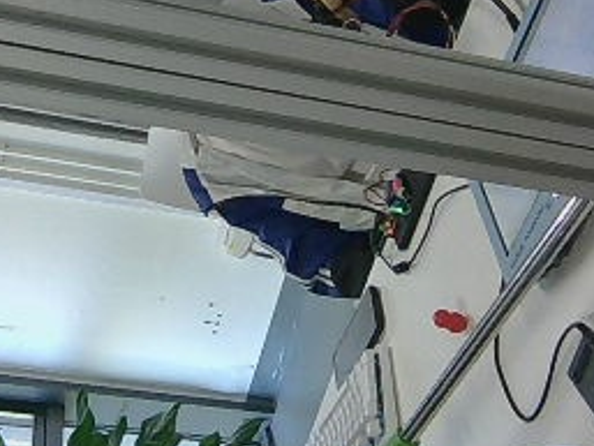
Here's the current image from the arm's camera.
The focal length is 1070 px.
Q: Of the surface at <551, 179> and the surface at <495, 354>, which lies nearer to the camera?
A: I'd say the surface at <551, 179>.
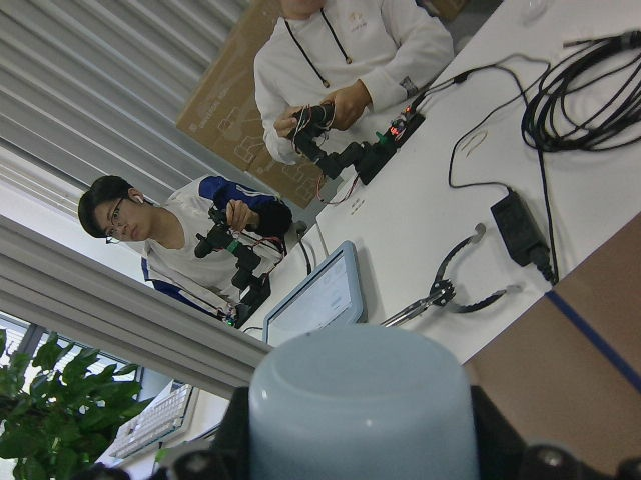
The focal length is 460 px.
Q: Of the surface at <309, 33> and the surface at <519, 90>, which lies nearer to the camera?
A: I'd say the surface at <519, 90>.
